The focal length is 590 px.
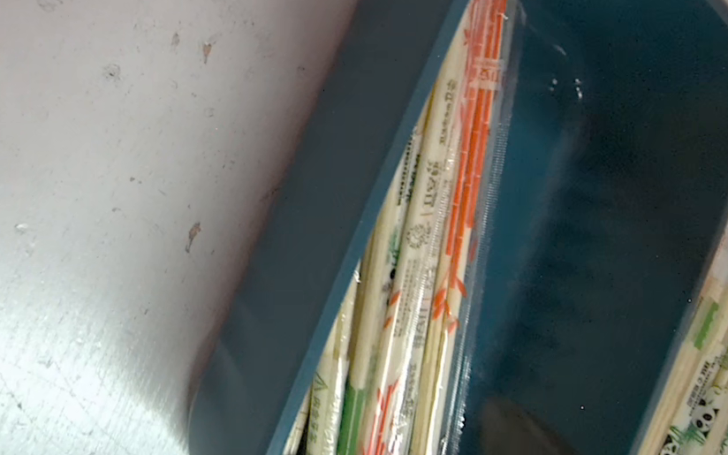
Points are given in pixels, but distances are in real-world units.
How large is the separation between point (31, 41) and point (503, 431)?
150 mm

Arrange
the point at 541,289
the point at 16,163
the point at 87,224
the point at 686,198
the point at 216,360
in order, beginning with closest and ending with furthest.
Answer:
the point at 16,163
the point at 87,224
the point at 216,360
the point at 686,198
the point at 541,289

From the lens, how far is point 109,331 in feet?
0.657

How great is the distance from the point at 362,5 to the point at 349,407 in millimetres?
147

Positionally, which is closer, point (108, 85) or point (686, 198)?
point (108, 85)

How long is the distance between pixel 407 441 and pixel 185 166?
14.8 centimetres

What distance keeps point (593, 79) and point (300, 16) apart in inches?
6.16

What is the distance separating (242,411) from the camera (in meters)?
0.192

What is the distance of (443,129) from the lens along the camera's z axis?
0.245 meters

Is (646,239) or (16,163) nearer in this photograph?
(16,163)

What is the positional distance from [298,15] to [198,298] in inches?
4.08

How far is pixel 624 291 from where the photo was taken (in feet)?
0.986

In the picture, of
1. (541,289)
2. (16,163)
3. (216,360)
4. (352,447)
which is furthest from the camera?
(541,289)

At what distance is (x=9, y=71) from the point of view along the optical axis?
154 millimetres

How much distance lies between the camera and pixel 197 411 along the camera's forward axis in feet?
0.715

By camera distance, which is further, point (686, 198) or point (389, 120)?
point (686, 198)

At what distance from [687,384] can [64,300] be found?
14.84 inches

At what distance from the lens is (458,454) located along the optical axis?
310 millimetres

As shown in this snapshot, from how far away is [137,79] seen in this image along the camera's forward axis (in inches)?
7.06

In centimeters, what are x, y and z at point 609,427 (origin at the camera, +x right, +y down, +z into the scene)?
(9.0, 7.0, 29.3)

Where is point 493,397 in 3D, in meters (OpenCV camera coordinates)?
(0.053, 0.069, 0.319)

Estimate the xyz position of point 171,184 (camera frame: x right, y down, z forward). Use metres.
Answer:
(-0.066, -0.013, 0.198)

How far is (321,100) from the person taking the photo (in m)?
0.221
